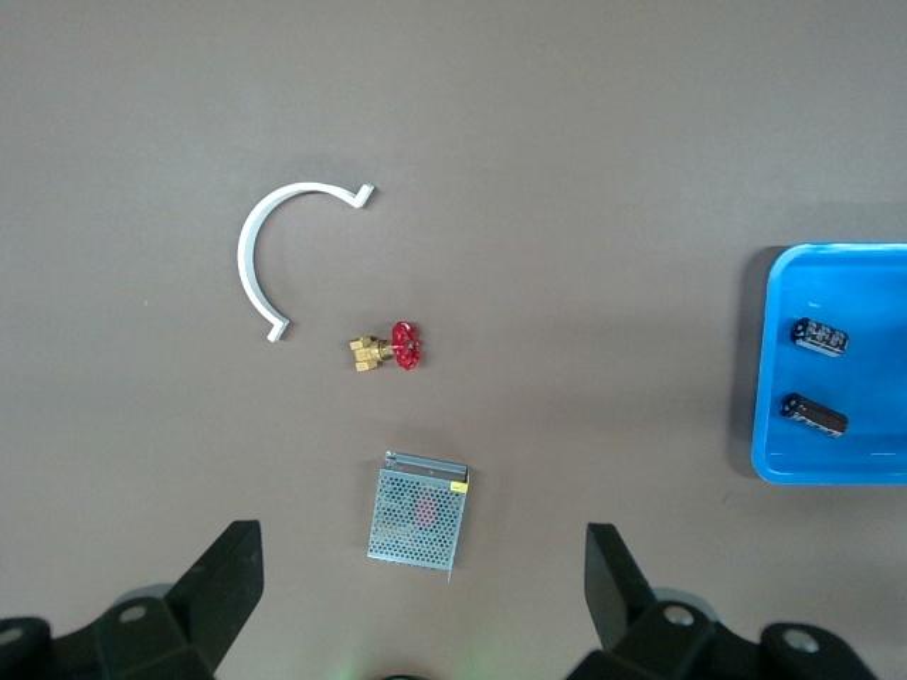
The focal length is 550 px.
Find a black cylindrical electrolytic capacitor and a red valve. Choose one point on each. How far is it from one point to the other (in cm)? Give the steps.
Black cylindrical electrolytic capacitor: pixel (798, 407), depth ≈ 59.2 cm
Red valve: pixel (404, 339), depth ≈ 57.7 cm
Gap across the image ≈ 43.2 cm
Depth gap = 59.2 - 57.7 = 1.5 cm
Straight-line distance = √(gap across the image² + depth gap²) = √(43.2² + 1.5²) = 43.2 cm
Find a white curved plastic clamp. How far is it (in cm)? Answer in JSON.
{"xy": [260, 213], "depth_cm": 58.0}
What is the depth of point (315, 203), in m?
0.594
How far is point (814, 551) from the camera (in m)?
0.653
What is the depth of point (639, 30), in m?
0.556
